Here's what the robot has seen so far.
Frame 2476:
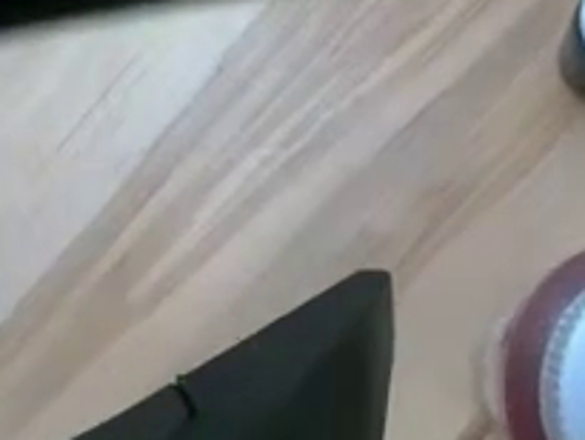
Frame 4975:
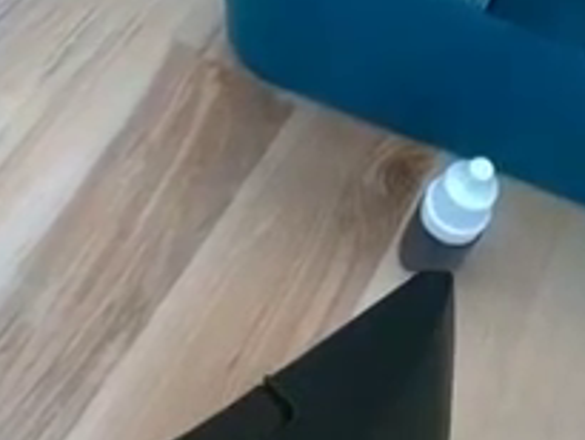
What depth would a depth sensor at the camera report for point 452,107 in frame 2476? I'd say 18.6 centimeters.
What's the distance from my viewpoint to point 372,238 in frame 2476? Around 18.6 centimeters.
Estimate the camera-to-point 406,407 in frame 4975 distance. 8.1 centimeters, roughly.
